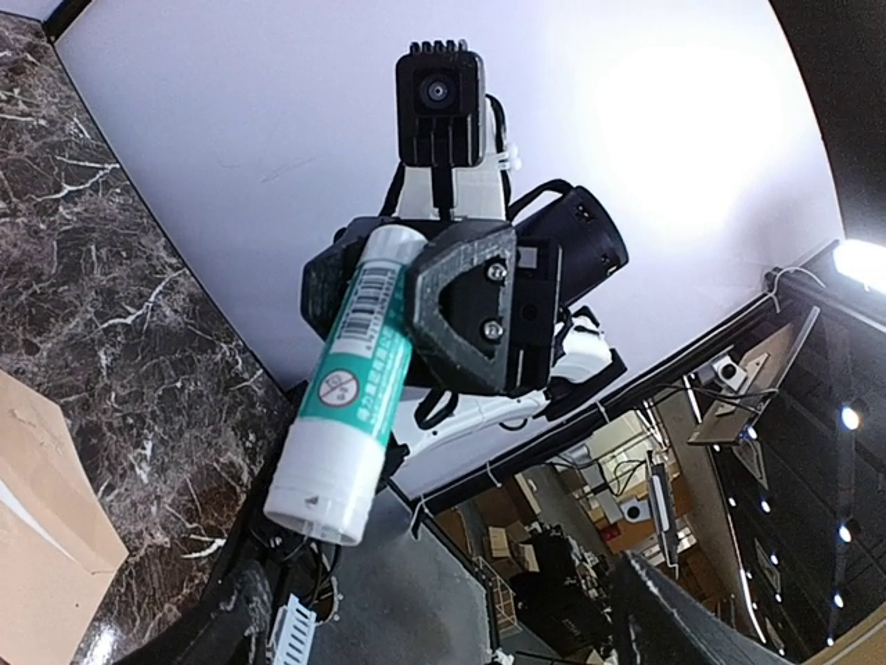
### Which image half, right or left, should the arm drop a lid in so it is on the other side from the envelope? Format: JSON
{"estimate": "right"}

### If the envelope is the target, which direction of camera turn would correct the aim, left or right? Format: JSON
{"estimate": "left"}

